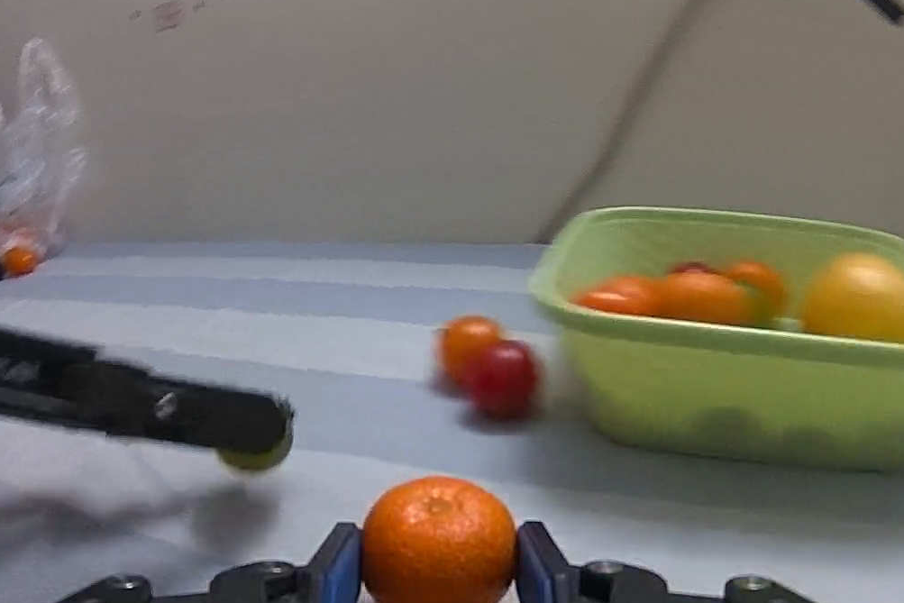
<question>If the small orange fruit at (439,543) were shoved sideways into the orange tomato at (689,295), which side of the small orange fruit at (439,543) would take the hit, right or left, as the camera sees it?</question>
<answer>right</answer>
<question>If the left half of the photo were blacked out, could you still see the orange tomato at (689,295)?</question>
<answer>yes</answer>
